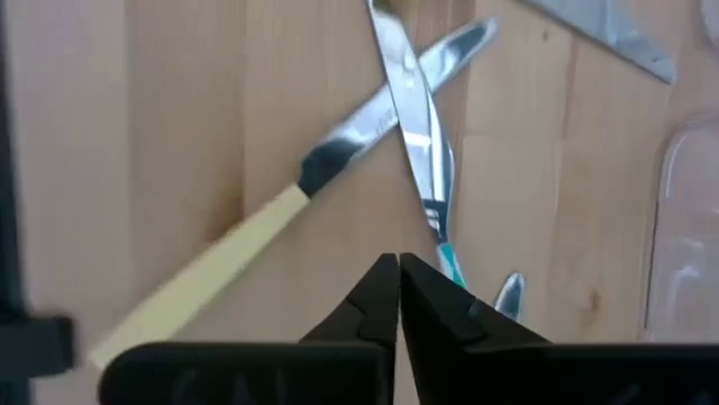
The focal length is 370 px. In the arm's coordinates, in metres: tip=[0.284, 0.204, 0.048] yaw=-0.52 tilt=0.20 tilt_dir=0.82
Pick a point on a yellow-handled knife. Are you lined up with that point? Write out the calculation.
Yellow-handled knife: at (243, 253)
Spot straight below the gripper: (380, 226)
Gap right in the image ≈ -0.060 m
Gap up in the image ≈ -0.011 m
Image right, in the arm's axes = (cos(yaw), sin(yaw)) = (cos(-0.52), sin(-0.52)) = (0.868, -0.497)
Image up, in the arm's axes = (-sin(yaw), cos(yaw)) = (0.497, 0.868)
Move = gap right × image right + gap up × image up = -0.060 × (0.868, -0.497) + (-0.011) × (0.497, 0.868) = (-0.058, 0.020) m
New position = tip + move = (0.284, 0.204) + (-0.058, 0.020) = (0.226, 0.224) m
Distance to move = √((-0.058)² + 0.020²) = 0.061 m
Lined up (within 0.02 m)? 0.061 ≥ 0.02, so no
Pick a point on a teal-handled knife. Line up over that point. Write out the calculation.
Teal-handled knife: at (418, 169)
Spot straight below the gripper: (380, 226)
Gap right in the image ≈ 0.016 m
Gap up in the image ≈ 0.026 m
Image right, in the arm's axes = (cos(yaw), sin(yaw)) = (cos(-0.52), sin(-0.52)) = (0.868, -0.497)
Image up, in the arm's axes = (-sin(yaw), cos(yaw)) = (0.497, 0.868)
Move = gap right × image right + gap up × image up = 0.016 × (0.868, -0.497) + 0.026 × (0.497, 0.868) = (0.027, 0.015) m
New position = tip + move = (0.284, 0.204) + (0.027, 0.015) = (0.311, 0.219) m
Distance to move = √(0.027² + 0.015²) = 0.031 m
Lined up to begin with (within 0.02 m)? 0.031 ≥ 0.02, so no
